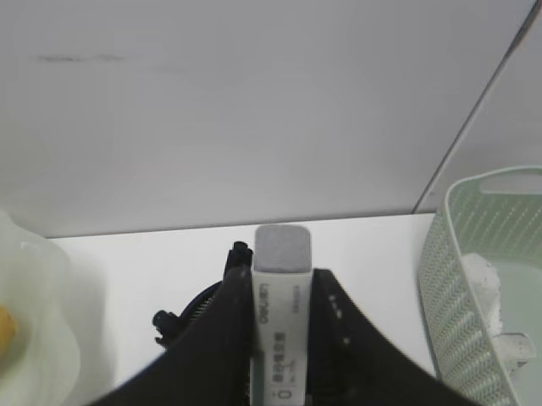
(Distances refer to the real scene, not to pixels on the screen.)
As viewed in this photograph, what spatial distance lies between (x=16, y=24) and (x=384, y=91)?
0.681 ft

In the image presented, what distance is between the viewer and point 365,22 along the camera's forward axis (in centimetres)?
22.9

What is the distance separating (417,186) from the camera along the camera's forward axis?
356mm

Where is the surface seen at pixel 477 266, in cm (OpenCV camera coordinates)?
(14.3, 5.4, 29.1)

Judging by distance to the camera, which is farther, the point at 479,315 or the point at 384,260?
the point at 384,260

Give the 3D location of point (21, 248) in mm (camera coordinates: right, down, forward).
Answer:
(-158, 38, 266)

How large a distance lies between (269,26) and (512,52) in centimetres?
15.5

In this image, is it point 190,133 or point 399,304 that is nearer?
point 190,133

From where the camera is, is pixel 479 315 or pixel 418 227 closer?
pixel 479 315

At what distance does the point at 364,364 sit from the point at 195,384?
29 mm

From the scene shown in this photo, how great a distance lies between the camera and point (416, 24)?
0.236 m

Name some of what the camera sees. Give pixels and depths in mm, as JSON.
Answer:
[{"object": "eraser", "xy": [281, 317], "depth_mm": 98}]

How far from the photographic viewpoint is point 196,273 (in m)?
0.322

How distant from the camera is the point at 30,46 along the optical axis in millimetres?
212

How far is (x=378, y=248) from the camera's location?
0.352 metres

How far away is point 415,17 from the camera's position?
232mm

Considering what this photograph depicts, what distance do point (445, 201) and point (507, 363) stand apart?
10.4 cm

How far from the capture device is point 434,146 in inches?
12.55
